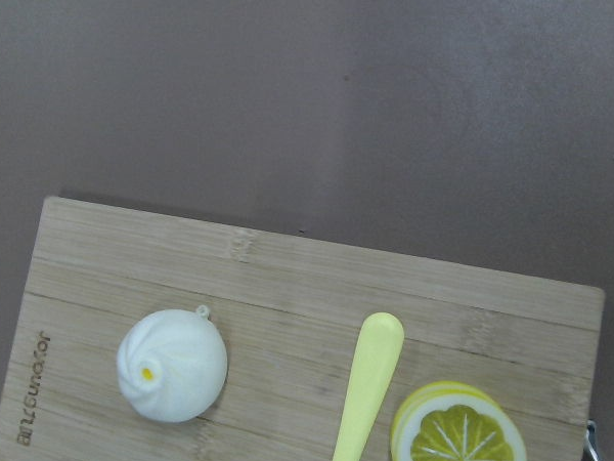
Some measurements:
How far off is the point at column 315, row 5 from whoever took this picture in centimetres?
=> It's 29.3 cm away.
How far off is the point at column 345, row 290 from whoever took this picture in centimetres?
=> It's 25.3 cm away.
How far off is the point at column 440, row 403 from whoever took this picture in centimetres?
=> It's 22.0 cm away.
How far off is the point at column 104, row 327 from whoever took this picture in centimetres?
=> It's 28.8 cm away.
